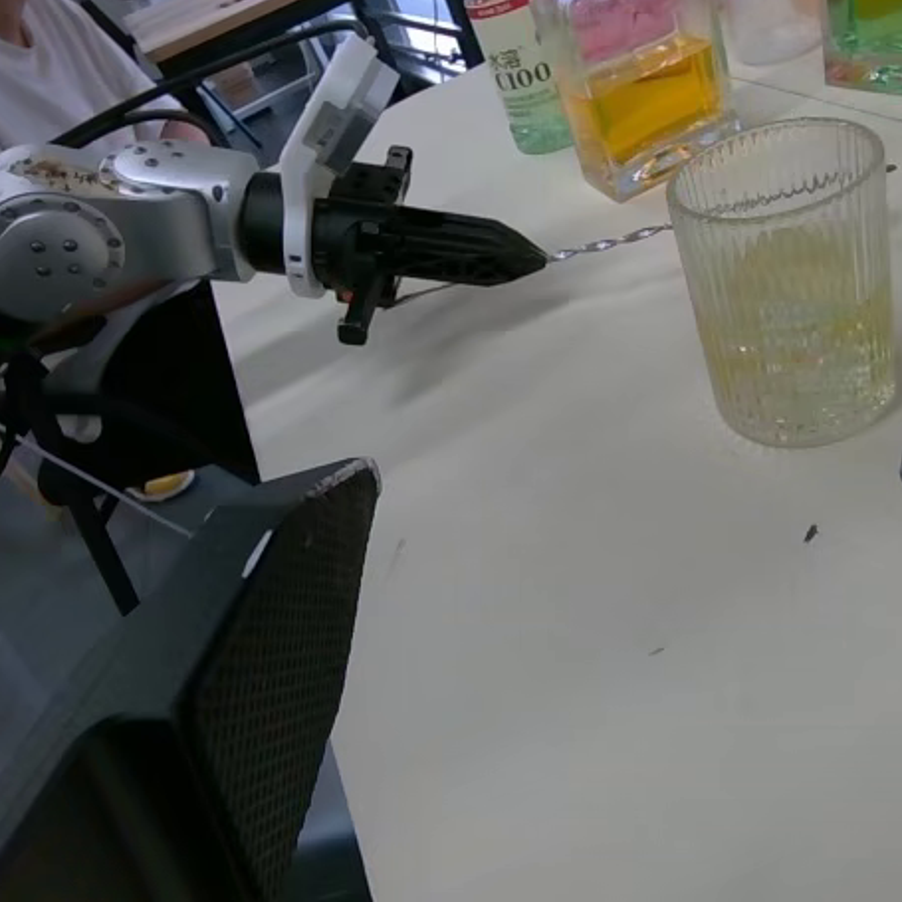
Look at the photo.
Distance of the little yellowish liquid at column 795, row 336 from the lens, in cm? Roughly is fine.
About 25 centimeters from the camera.
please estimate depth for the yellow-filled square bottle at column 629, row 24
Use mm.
Its depth is about 423 millimeters.
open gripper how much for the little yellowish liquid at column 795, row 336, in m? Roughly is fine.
The little yellowish liquid at column 795, row 336: about 0.06 meters.
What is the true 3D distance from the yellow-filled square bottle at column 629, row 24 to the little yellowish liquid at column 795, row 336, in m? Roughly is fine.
Estimated: 0.26 meters.
